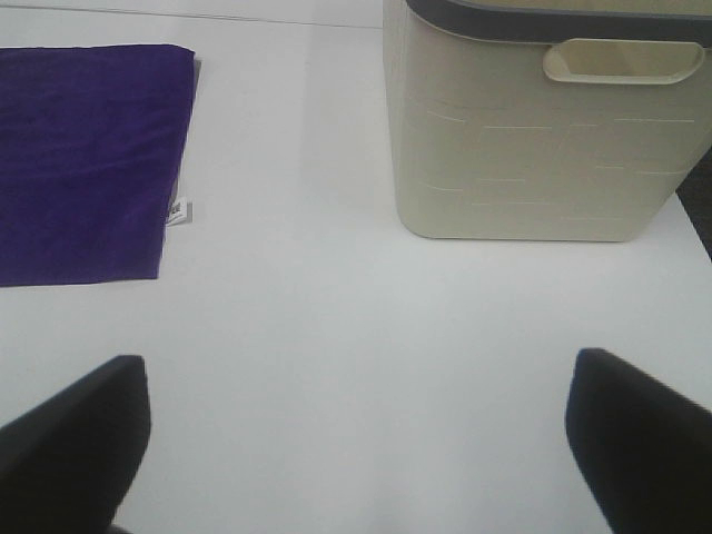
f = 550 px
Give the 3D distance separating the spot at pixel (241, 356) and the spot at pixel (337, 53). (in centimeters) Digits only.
38.7
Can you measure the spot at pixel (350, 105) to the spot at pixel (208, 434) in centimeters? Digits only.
35.6
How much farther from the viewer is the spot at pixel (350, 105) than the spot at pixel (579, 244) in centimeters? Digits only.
11.2
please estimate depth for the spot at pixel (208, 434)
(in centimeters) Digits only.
35.6
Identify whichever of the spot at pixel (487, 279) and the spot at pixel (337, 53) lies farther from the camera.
spot at pixel (337, 53)
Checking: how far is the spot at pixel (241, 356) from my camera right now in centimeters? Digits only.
39.0
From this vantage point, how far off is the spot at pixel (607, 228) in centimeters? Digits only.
44.4
